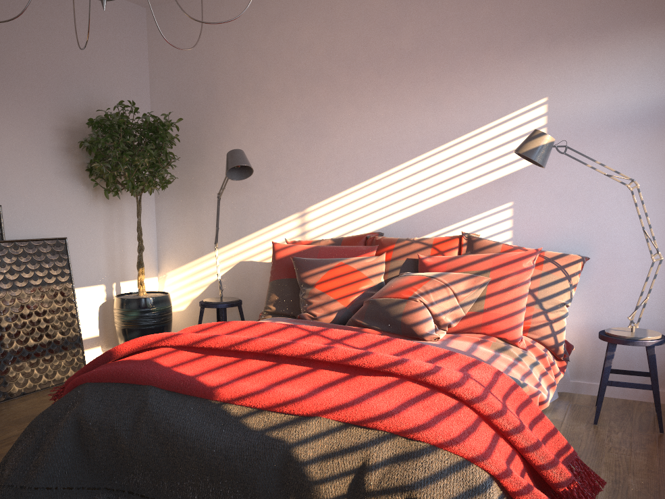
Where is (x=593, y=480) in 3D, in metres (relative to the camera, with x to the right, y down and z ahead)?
(0.98, 0.86, 2.18)

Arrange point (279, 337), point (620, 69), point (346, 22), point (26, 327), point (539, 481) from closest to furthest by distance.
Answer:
point (539, 481)
point (279, 337)
point (620, 69)
point (26, 327)
point (346, 22)

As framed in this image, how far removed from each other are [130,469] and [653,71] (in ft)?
11.4

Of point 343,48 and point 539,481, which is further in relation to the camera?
point 343,48

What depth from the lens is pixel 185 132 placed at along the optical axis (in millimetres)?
5106

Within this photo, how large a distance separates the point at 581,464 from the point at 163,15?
466 cm

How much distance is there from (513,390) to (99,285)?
356cm

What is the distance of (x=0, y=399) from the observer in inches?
147

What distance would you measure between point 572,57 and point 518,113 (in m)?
0.44

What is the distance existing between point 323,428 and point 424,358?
0.59 meters

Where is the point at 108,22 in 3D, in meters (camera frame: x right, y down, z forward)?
(-1.78, -1.80, 4.86)

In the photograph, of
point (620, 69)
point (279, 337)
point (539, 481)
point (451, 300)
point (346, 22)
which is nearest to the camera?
point (539, 481)

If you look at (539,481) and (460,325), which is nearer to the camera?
(539,481)

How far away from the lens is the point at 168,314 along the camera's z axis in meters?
4.65

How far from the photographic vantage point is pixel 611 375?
12.1 feet

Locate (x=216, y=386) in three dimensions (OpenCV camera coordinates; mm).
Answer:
(-454, 535, 2312)

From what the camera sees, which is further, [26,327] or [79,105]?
[79,105]

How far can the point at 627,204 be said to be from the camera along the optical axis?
11.8 ft

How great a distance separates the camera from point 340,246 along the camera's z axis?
4.01m

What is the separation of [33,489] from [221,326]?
1.08 meters

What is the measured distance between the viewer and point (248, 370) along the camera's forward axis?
8.02 ft

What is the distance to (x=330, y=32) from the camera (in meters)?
4.44

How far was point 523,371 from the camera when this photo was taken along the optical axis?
285 centimetres
